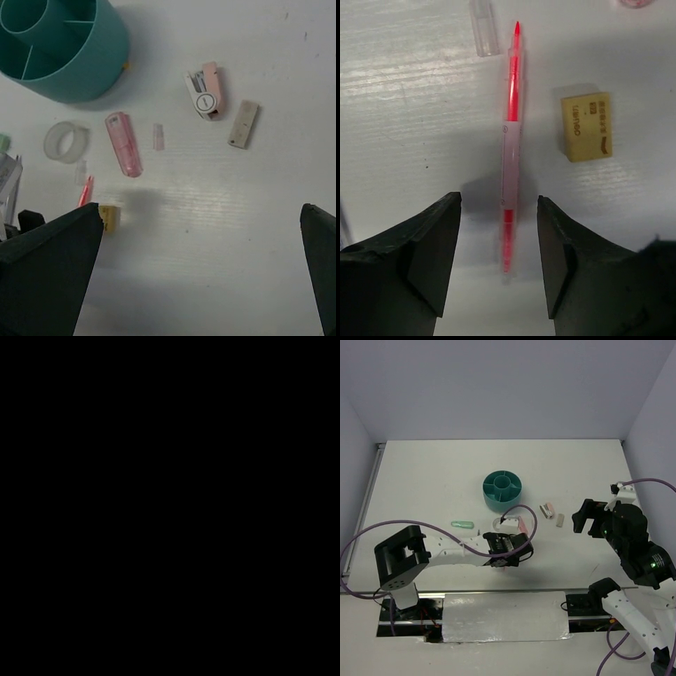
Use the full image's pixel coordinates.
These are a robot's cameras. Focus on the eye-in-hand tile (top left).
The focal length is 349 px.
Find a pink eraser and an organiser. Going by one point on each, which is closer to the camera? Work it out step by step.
Pink eraser: pixel (124, 144), depth ≈ 42.6 cm
Organiser: pixel (56, 32), depth ≈ 38.0 cm
Comparison: 38.0 < 42.6
Closer: organiser
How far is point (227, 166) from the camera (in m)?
0.401
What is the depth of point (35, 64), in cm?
39.2
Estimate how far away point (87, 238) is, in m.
0.134
